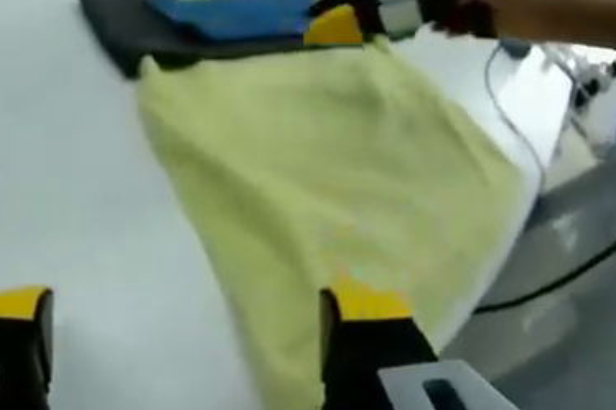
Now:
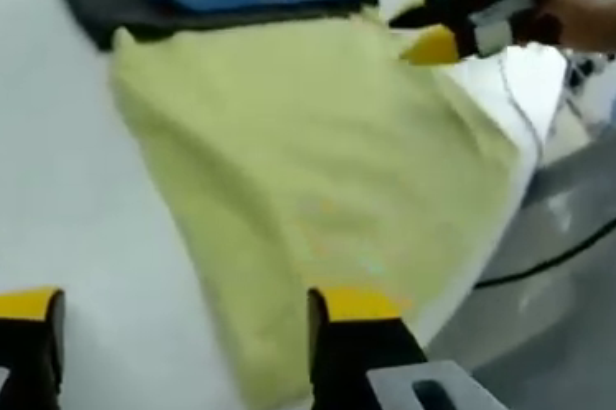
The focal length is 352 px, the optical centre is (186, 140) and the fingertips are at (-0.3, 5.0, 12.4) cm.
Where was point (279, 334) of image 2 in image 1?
[303, 351]
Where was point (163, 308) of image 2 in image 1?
[187, 325]
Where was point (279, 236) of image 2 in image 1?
[301, 261]
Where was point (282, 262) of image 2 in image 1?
[305, 285]
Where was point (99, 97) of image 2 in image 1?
[125, 124]
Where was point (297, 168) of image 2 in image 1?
[316, 194]
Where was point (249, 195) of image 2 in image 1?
[272, 221]
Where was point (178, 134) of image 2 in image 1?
[204, 162]
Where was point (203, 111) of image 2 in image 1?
[227, 139]
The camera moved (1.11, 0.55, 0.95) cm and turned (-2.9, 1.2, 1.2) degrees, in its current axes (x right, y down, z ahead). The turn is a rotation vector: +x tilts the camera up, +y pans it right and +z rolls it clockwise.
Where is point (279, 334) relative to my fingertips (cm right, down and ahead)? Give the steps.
Match in image 1: (303, 351)
Lens distortion: too large to triangulate
Depth by eye ≈ 12.9 cm
Right of the camera ≈ 3.9 cm
Down from the camera ≈ 8.2 cm
Offset = (right, down, depth) - fingertips = (3.9, 8.2, 12.9) - (-0.3, 5.0, 12.4) = (4.2, 3.2, 0.5) cm
Between the fingers? no
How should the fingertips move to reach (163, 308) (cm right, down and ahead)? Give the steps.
Match in image 1: (187, 325)
Lens distortion: too large to triangulate
Depth by eye ≈ 13.6 cm
Right of the camera ≈ -1.0 cm
Down from the camera ≈ 7.1 cm
Offset = (right, down, depth) - fingertips = (-1.0, 7.1, 13.6) - (-0.3, 5.0, 12.4) = (-0.7, 2.1, 1.2) cm
Between the fingers? no
